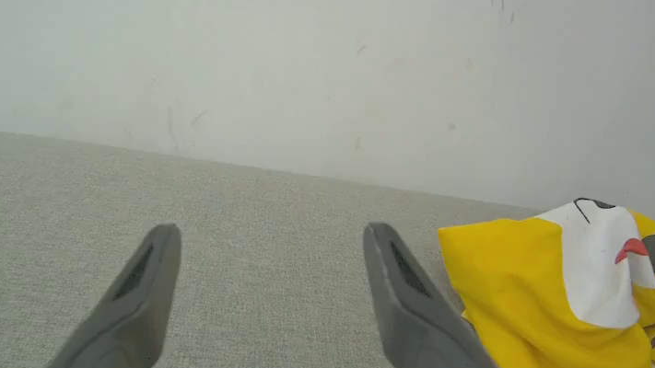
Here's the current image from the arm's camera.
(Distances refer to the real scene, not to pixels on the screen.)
Quick check: how far is the spot at (85,58) from the spot at (624,142)? Tell me briefly. Somewhere around 764 mm.
Could you estimate how far the spot at (413,125) is from the camera? Tell me briefly. 652 mm, roughly.
What is the distance between the camera and the spot at (134,169)? Tell me briefly. I'd say 424 mm.
closer to camera: the spot at (586,211) or the spot at (624,142)? Tell me briefly. It's the spot at (586,211).
Say whether the spot at (604,22) is located less than 1000 mm from the camera that shot this. yes
I need the actual distance from the spot at (641,53) to the spot at (134,169), not the on-screen one. Tell me briefly. Approximately 659 mm.
